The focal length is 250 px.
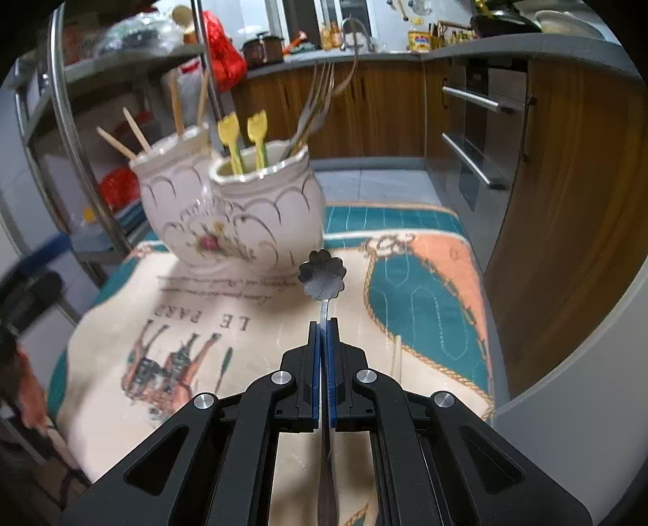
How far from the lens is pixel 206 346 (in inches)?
6.77

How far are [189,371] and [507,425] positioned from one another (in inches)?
19.01

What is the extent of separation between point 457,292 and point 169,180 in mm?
242

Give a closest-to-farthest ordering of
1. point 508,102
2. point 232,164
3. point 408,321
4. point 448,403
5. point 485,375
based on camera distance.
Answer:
point 448,403 < point 485,375 < point 408,321 < point 232,164 < point 508,102

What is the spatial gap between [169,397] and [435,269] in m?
0.235

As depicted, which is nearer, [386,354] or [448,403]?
[448,403]

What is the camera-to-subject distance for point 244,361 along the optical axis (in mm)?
161

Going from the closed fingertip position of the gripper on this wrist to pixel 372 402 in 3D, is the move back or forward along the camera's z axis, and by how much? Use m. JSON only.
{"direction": "back", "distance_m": 0.058}

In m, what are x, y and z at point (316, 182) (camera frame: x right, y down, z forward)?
(-0.006, -0.067, 0.188)

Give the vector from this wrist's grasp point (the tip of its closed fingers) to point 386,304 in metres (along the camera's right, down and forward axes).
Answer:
(0.045, -0.009, 0.051)

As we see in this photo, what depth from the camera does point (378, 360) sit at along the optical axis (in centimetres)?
14.9

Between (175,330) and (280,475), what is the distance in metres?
0.147

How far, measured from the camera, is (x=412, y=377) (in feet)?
0.447

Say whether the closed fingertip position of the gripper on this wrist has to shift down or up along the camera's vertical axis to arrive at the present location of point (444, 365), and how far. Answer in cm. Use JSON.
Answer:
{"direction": "down", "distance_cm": 2.6}

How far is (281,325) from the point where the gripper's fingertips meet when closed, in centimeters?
6.2

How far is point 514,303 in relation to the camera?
0.458 meters

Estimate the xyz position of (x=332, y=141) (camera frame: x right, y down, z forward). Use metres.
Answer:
(0.052, -0.800, 1.439)

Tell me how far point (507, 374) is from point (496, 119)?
0.650 m

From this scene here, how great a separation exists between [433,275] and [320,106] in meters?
0.157

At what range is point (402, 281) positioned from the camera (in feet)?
0.633

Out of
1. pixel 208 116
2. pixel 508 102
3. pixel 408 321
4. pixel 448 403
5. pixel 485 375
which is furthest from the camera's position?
pixel 208 116

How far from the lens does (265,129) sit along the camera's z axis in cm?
19.1

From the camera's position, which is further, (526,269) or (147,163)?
(526,269)

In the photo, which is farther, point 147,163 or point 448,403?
point 147,163

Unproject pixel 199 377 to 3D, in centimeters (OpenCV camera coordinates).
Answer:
(-9.1, 8.0, 15.3)

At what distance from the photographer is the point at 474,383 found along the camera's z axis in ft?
0.402

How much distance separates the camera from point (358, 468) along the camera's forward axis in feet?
0.331
